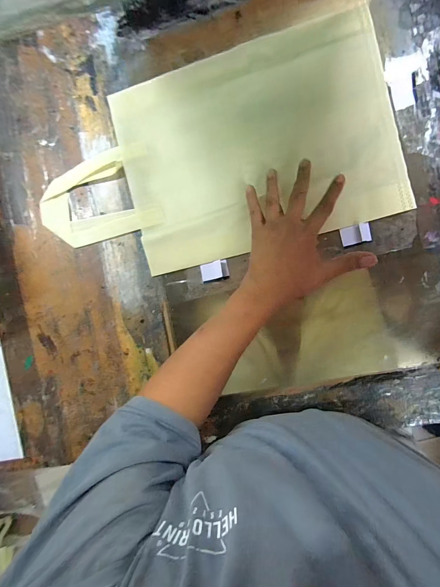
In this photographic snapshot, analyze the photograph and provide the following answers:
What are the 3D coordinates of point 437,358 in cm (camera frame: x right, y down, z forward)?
(30.5, 9.1, 39.6)

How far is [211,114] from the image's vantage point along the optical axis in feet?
1.503

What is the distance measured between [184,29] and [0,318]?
56.7 centimetres

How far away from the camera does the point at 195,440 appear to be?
34.2 centimetres

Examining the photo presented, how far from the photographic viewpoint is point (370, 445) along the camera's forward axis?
29.3cm

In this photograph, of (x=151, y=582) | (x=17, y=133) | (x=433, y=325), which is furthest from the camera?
(x=17, y=133)

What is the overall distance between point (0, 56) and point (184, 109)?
13.83 inches

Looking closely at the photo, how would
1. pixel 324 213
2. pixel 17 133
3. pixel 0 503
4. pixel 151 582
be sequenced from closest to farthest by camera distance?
pixel 151 582 < pixel 324 213 < pixel 17 133 < pixel 0 503

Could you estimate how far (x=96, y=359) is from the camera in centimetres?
49.7

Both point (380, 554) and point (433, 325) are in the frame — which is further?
point (433, 325)

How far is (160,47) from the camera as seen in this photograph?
1.571ft

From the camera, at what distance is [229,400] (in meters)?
0.464

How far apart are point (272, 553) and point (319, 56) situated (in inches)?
21.90

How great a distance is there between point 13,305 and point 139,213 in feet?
0.936

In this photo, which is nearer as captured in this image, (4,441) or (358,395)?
(358,395)

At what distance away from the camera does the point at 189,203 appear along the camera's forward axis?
46.2 centimetres

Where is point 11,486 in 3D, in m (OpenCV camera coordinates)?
(-0.455, 0.423, 0.643)

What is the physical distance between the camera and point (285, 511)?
21.9cm

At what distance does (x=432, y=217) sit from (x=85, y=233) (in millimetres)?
526

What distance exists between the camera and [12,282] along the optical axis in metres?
0.533

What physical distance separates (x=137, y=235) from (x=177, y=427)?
0.298 m

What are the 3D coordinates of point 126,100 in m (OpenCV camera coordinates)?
(-0.146, -0.303, 0.478)

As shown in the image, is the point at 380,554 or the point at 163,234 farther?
the point at 163,234
